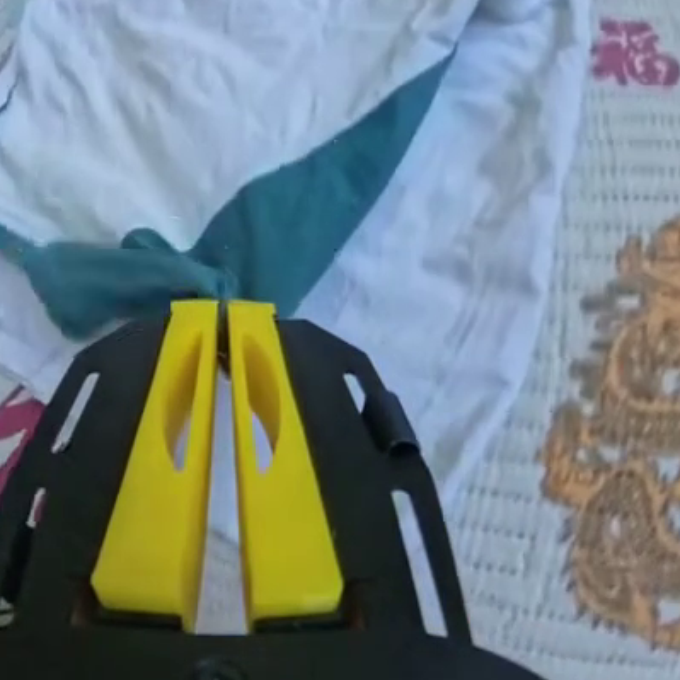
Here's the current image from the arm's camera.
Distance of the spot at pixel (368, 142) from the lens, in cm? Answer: 22
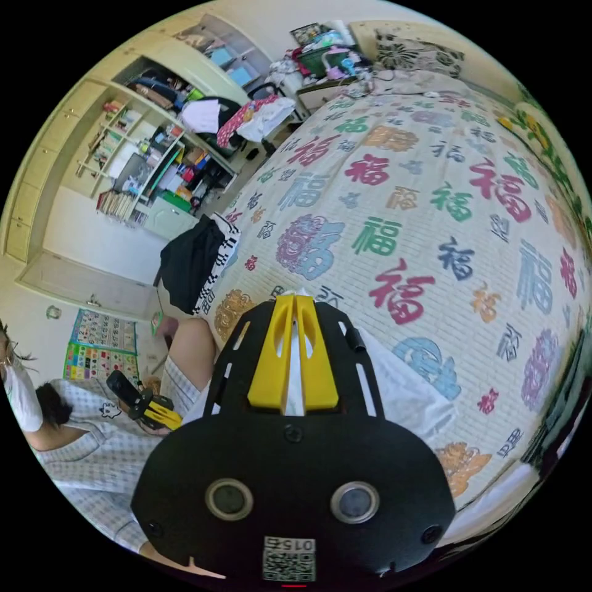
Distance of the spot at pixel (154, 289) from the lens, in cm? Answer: 232
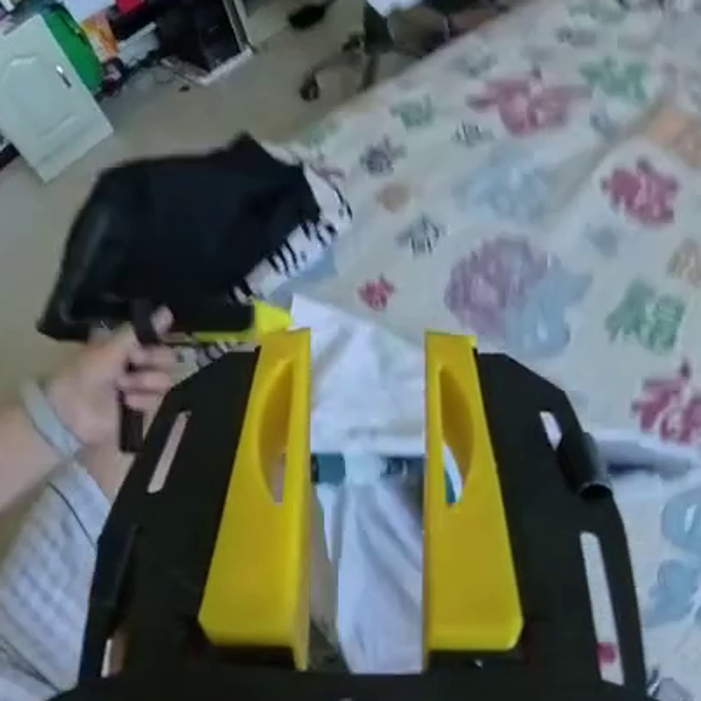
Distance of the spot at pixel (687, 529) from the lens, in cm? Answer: 43
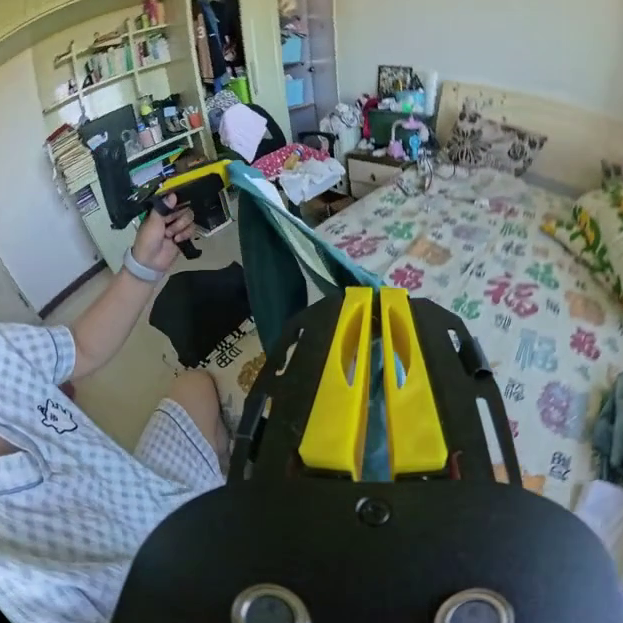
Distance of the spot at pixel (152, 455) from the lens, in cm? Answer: 52
